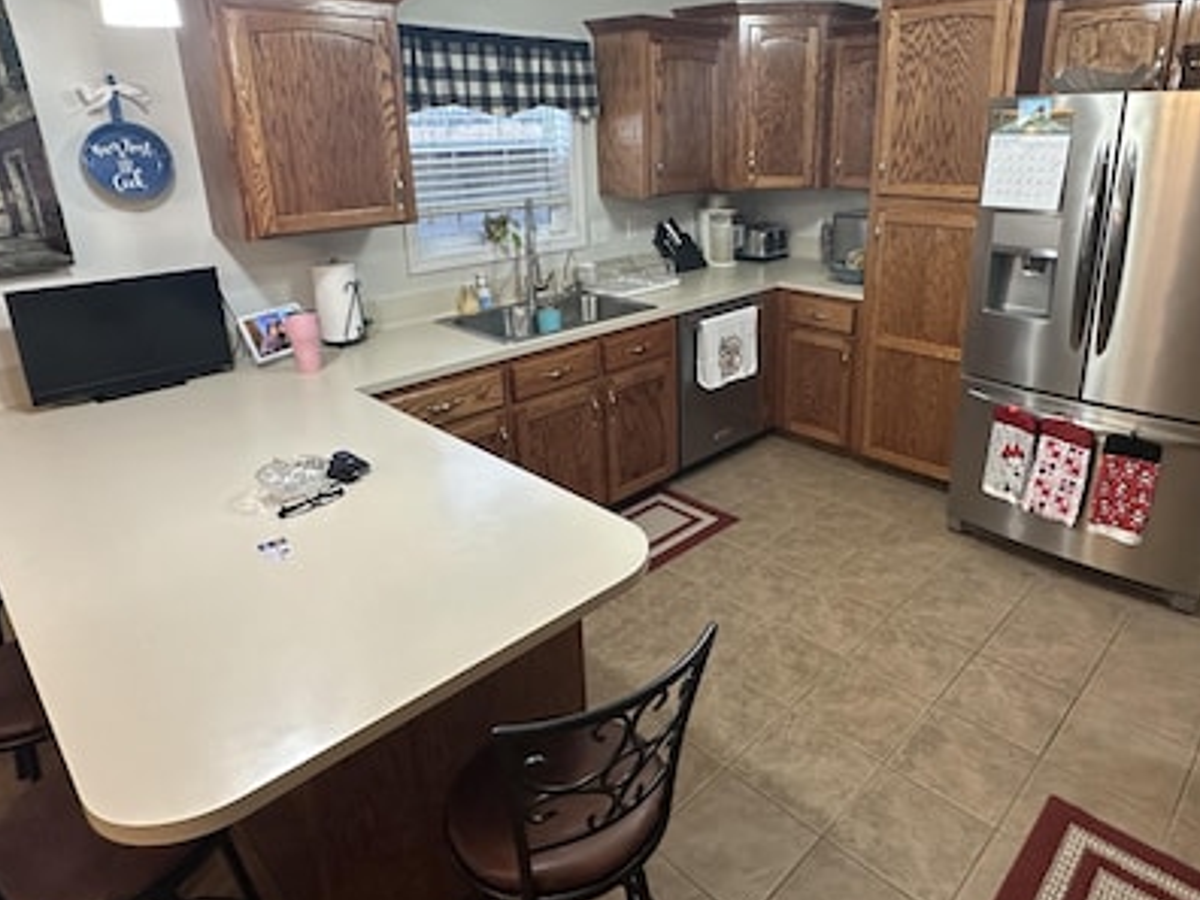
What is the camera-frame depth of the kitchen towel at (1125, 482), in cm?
260.7
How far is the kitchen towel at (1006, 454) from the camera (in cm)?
285.4
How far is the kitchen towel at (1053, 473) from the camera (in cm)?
272.9
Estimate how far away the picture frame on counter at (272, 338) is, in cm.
253.9
